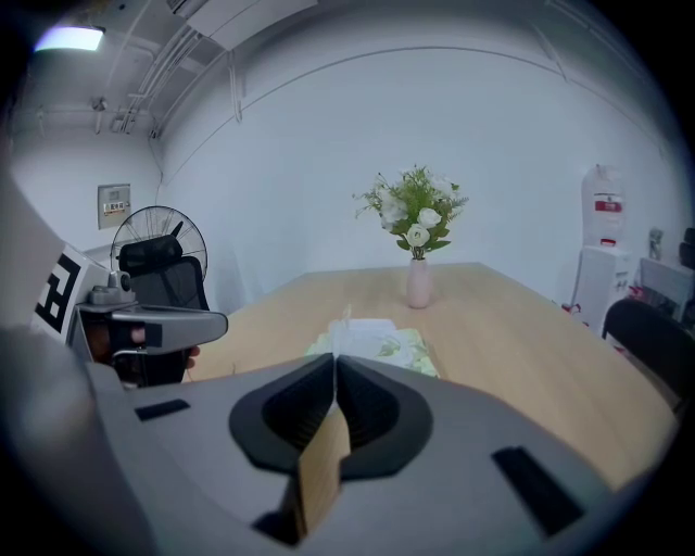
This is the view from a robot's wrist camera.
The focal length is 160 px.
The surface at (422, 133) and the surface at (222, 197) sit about 1449 mm from each other.
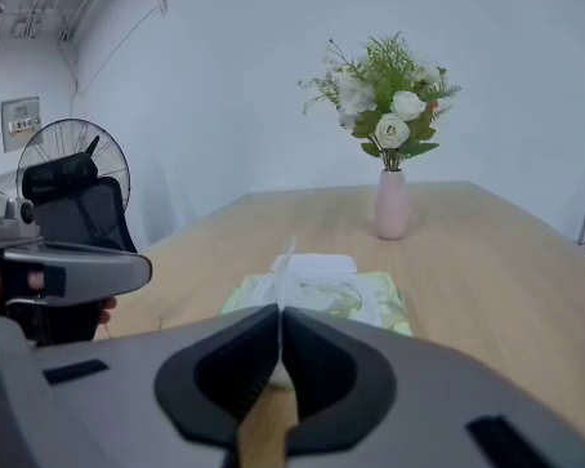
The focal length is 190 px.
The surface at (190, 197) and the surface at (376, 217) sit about 1129 mm from each other.
